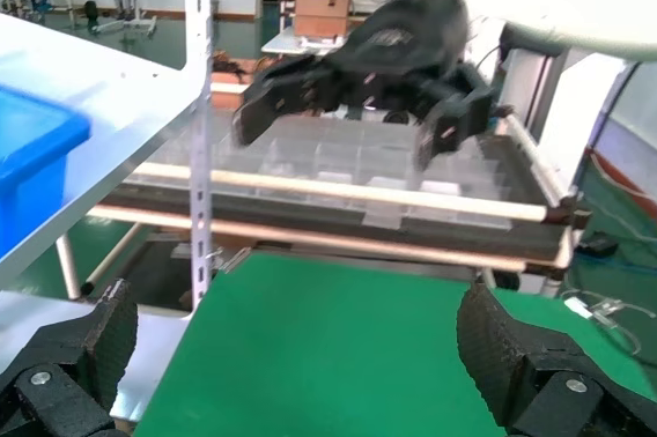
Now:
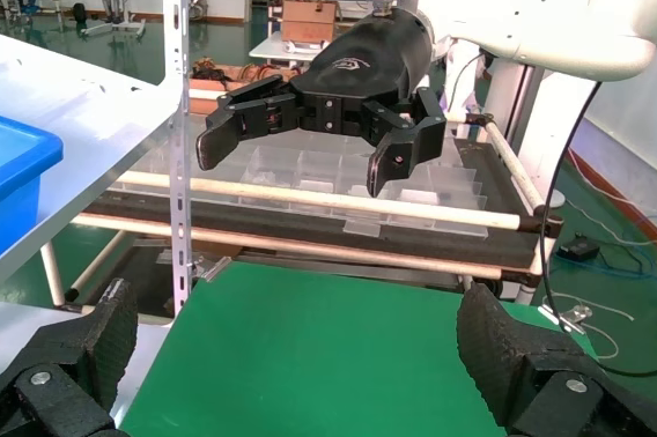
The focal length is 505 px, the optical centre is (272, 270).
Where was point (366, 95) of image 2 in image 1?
[406, 69]
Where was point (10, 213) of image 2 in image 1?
[38, 191]
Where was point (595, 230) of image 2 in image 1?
[614, 226]
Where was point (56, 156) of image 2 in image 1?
[83, 135]
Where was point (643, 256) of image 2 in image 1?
out of view
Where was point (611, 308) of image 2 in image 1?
[631, 304]
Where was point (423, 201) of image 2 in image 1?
[446, 192]
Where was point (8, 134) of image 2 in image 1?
[33, 114]
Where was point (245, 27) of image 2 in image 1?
[257, 23]
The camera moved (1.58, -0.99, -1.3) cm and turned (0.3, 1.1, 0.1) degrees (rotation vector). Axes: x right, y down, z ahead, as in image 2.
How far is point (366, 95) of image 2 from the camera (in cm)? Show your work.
Match in image 1: (406, 69)
Lens distortion: small
With the camera's turn undone = (406, 69) rotated by (-0.3, -1.1, -0.1) degrees = (395, 73)
Shift in x = 395 - 366 = 29 px
Pixels from centre = 395 - 272 = 123 px
Depth = (focal length · move right - pixels from centre · move ahead) / shift = (505 · 1.58 - 123 · (-1.3)) / 29 = (797.9 - (-159.9)) / 29 = 957.8 / 29 = 33.0 cm
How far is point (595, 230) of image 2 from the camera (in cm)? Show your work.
Match in image 1: (614, 226)
Lens distortion: small
With the camera's turn undone = (614, 226) rotated by (-0.3, -1.1, -0.1) degrees = (600, 229)
Shift in x = 600 - 595 = 5 px, too small to triangulate
Depth ≈ 273.8 cm
